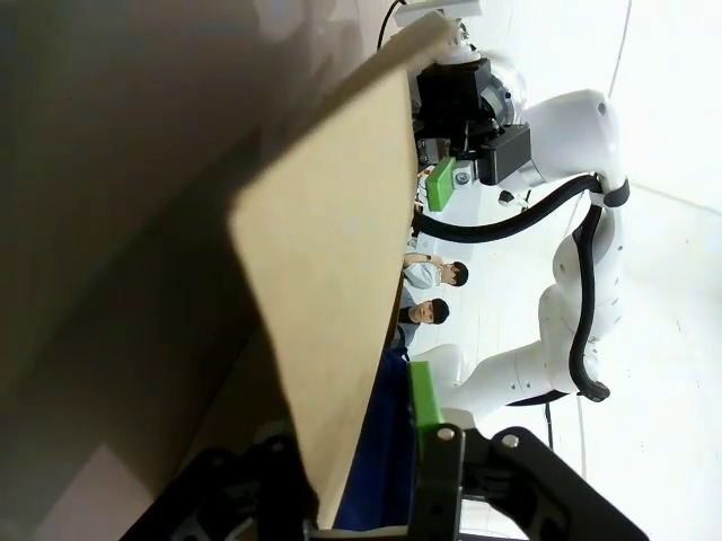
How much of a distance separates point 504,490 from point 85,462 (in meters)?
0.140

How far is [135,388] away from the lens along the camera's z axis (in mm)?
143

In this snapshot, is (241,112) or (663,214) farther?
(663,214)

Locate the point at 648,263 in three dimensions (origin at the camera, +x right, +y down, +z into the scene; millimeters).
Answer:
(3160, -152, 3771)

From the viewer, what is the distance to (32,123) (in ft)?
0.239

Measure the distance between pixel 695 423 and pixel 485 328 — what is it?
2202 millimetres

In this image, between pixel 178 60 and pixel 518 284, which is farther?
pixel 518 284

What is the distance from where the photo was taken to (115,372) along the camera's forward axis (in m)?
0.129

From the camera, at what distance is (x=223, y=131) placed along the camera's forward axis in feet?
0.565

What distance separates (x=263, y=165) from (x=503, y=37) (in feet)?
12.062

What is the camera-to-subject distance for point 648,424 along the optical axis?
8.724ft

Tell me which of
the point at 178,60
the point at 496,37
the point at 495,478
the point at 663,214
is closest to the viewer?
the point at 495,478

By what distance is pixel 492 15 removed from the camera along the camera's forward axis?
289.6 centimetres

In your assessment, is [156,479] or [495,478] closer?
[495,478]

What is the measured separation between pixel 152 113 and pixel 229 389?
16.0 centimetres

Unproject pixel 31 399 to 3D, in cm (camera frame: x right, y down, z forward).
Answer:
(-9.6, 3.6, 8.7)

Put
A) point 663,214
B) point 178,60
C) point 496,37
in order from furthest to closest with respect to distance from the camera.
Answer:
point 663,214 → point 496,37 → point 178,60

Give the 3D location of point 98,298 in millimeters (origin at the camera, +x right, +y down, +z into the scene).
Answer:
(-87, 7, 115)

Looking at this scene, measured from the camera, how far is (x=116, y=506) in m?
0.131

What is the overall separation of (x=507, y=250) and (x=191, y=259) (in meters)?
3.376

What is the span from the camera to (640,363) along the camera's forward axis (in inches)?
120.96

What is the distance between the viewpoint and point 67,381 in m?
0.103

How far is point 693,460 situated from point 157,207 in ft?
12.827
